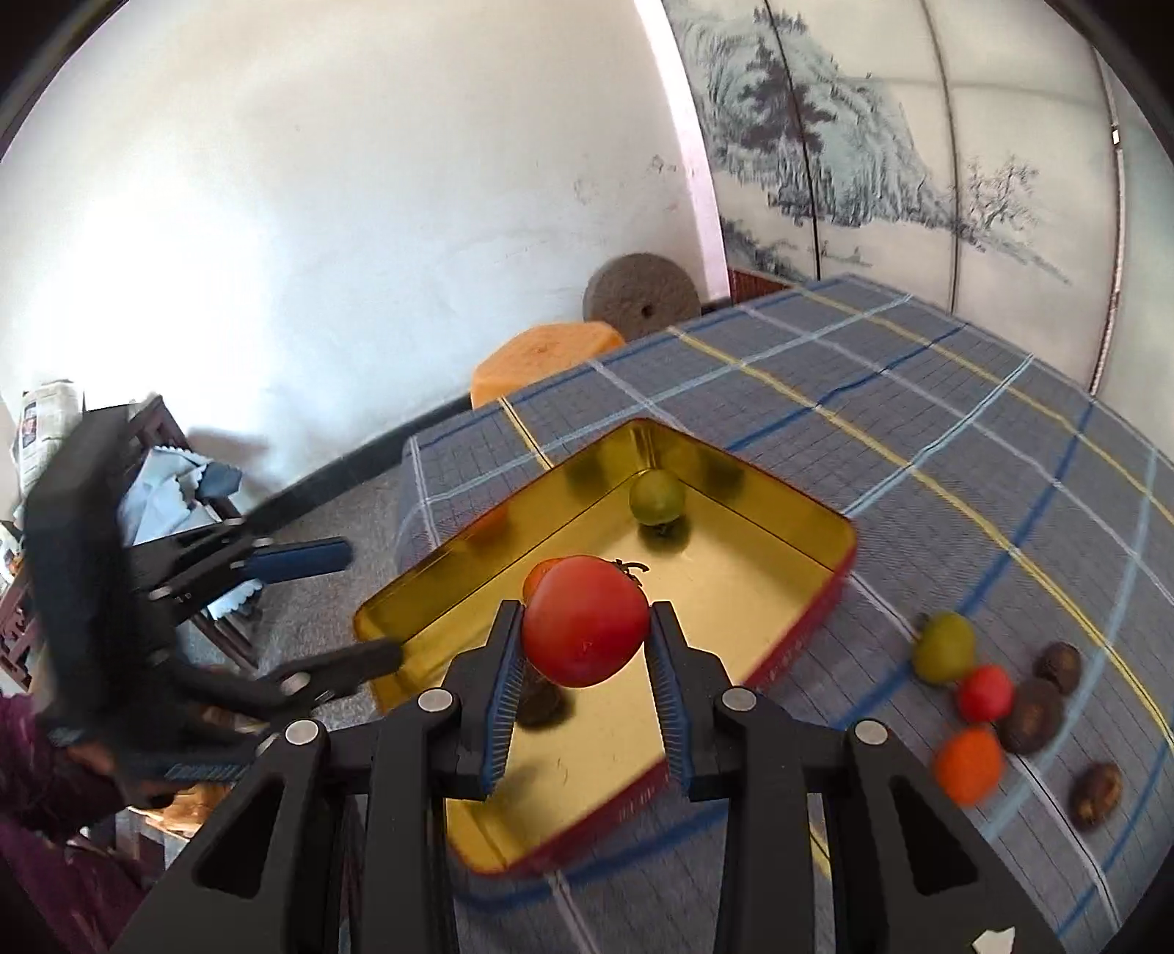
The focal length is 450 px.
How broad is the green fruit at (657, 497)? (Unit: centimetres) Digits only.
3.5
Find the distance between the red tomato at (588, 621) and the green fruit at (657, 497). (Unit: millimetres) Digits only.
186
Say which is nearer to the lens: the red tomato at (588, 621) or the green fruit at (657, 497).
red tomato
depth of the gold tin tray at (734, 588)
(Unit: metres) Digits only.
0.249
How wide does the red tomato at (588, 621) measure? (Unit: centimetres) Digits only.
2.9
